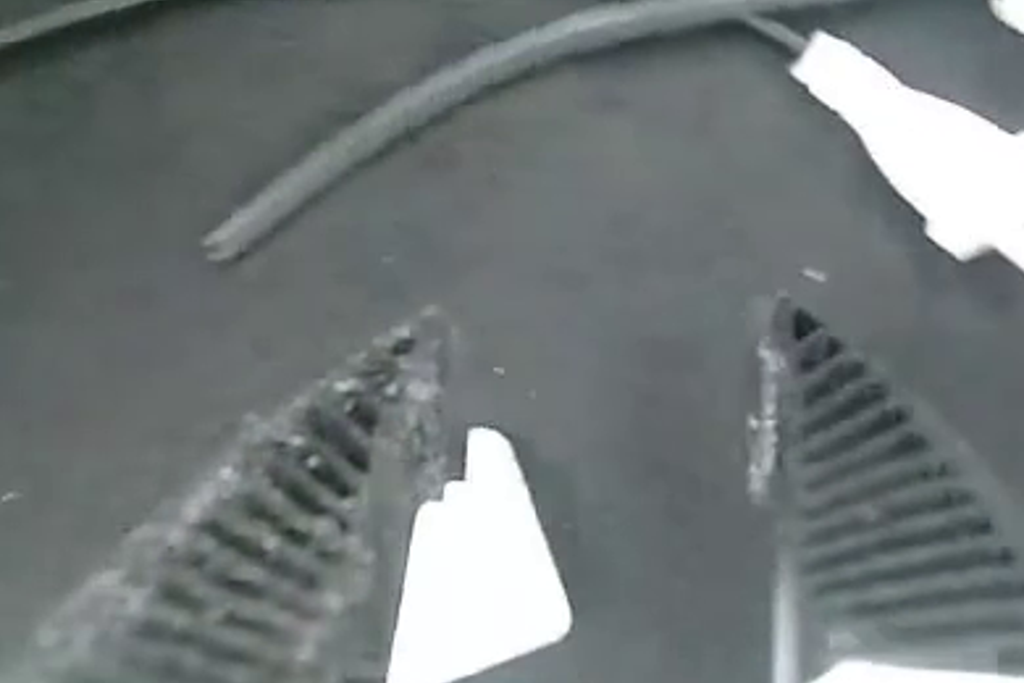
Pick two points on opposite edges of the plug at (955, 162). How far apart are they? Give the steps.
Real span ~ 1.9 cm
Edges: (924, 225), (978, 116)
Apparent span = sqrt((978 - 924)**2 + (225 - 116)**2) = 122 px
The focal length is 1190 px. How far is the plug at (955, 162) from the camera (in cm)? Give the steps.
Depth = focal length * real span / apparent span = 1190 * 1.9 / 122 = 18.5 cm
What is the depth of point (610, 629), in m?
0.20
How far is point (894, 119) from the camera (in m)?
0.19
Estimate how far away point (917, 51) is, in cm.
19.6
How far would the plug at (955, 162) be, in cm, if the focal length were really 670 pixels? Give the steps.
Depth = focal length * real span / apparent span = 670 * 1.9 / 122 = 10.4 cm
